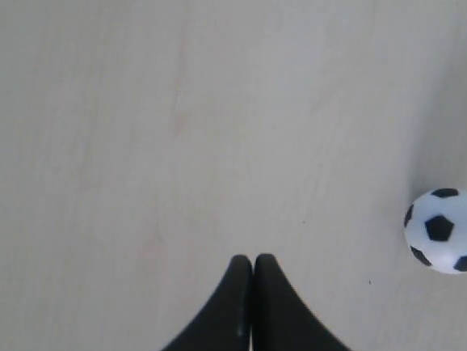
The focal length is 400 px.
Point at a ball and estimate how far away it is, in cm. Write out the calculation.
Position in the image: (449, 230)
Opposite edges: (450, 188), (450, 273)
Size in pixels = 273 − 188 = 85 px
Physical size ≈ 3.5 cm
Depth = focal length × physical size ÷ size in pixels = 400 × 3.5 ÷ 85 = 16.5 cm
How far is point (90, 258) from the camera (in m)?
0.168
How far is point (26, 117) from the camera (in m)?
0.161
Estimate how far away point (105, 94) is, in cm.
16.4
